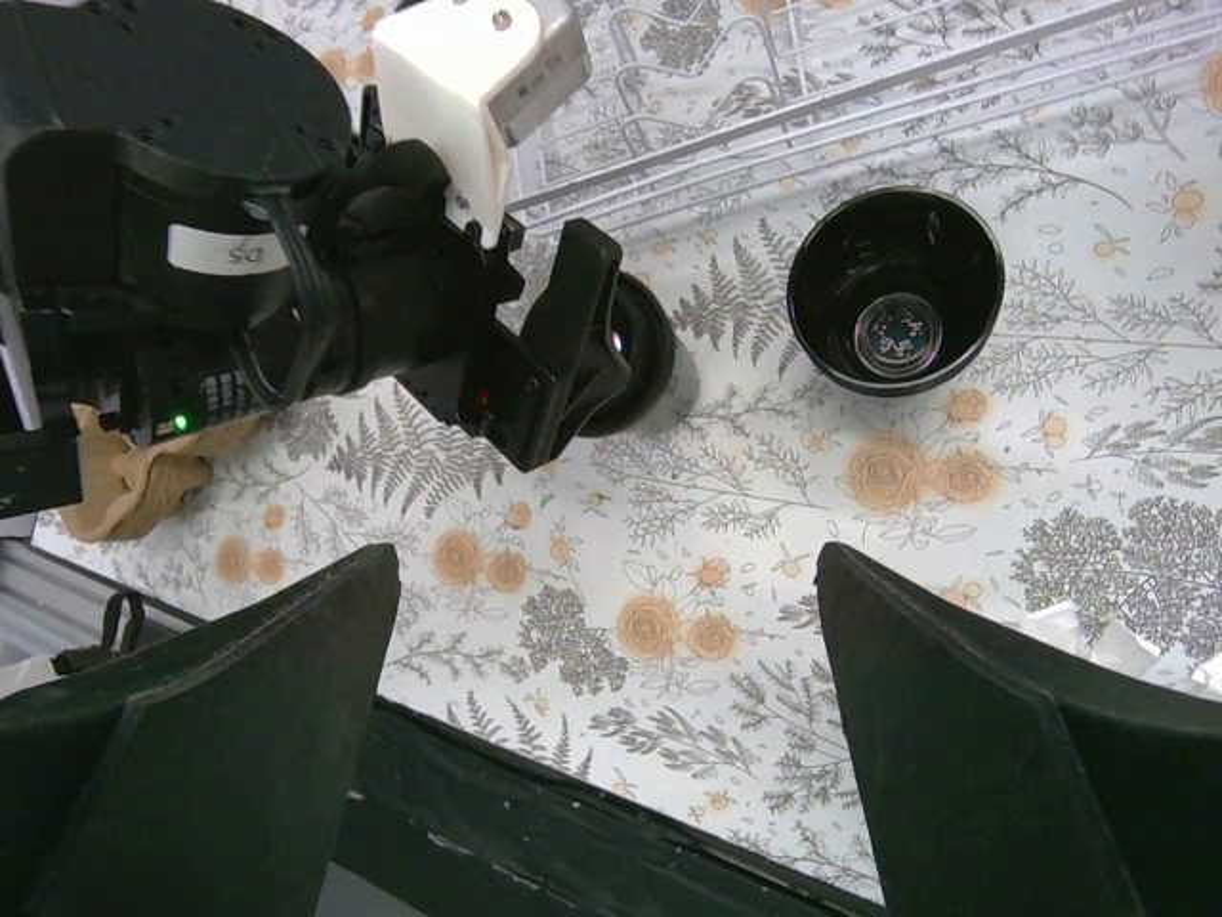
### teleop here, will the cup at (898, 277) fit between the pads at 20 centimeters open?
yes

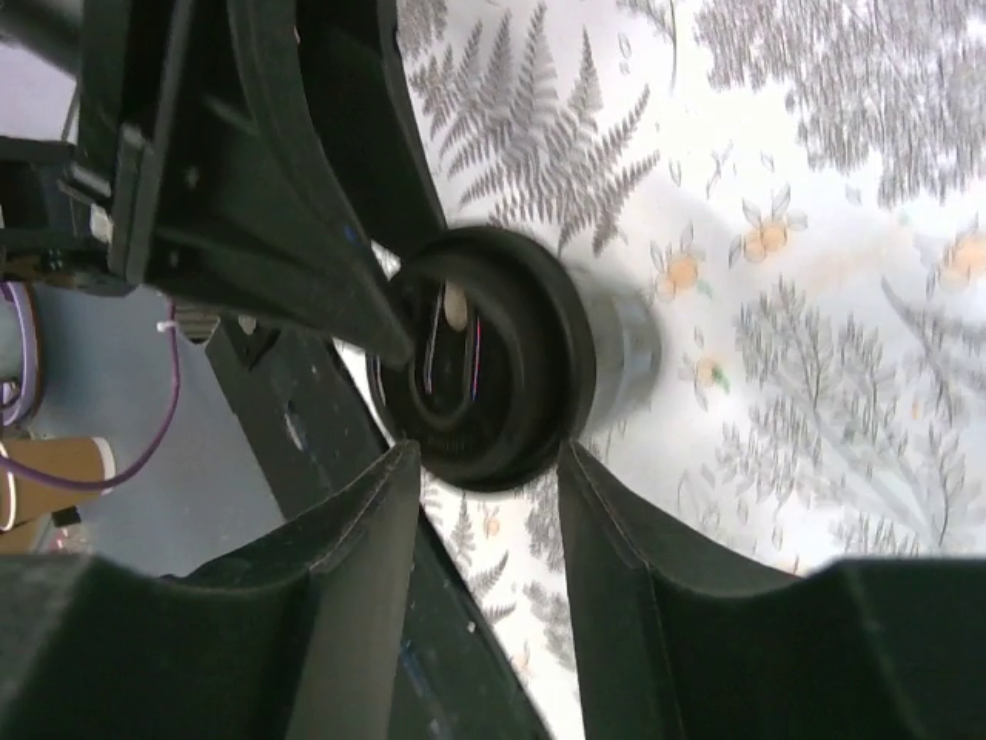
### teleop here, will the black lid at (495, 389) fit between the pads at 2 centimeters open?
no

